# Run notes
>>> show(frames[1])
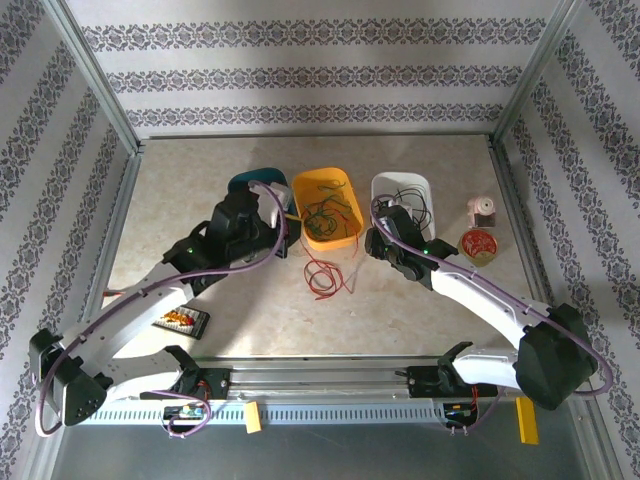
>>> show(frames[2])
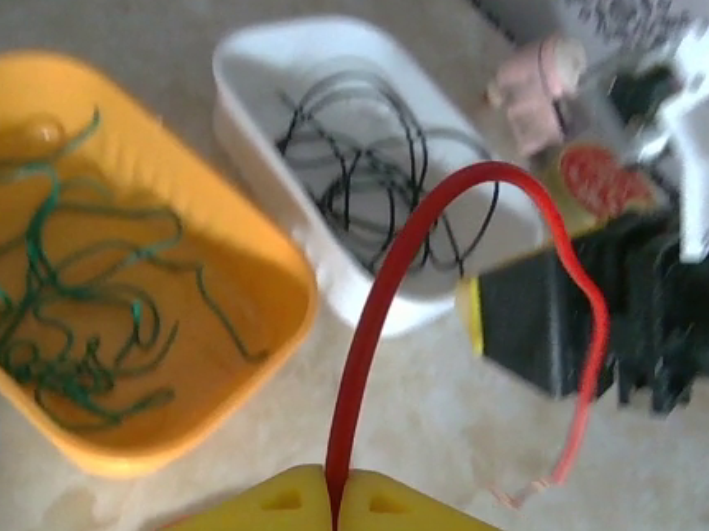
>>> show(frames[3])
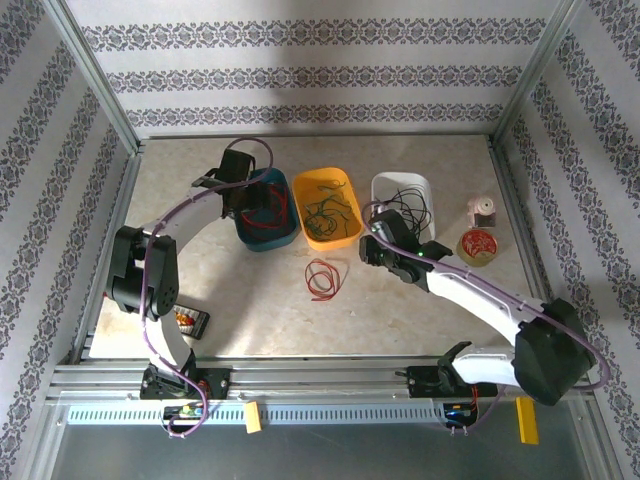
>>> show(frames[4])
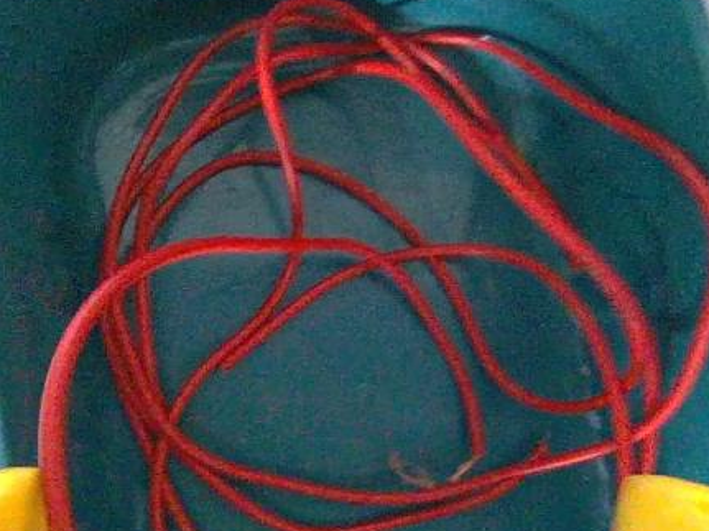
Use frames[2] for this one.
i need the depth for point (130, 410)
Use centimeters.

34.0 centimetres from the camera.

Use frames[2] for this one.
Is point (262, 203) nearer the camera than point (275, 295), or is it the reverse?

That's point (275, 295).

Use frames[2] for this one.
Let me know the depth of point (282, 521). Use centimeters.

Estimated at 7.4 centimetres.

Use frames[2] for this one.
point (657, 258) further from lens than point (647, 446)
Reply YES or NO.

NO

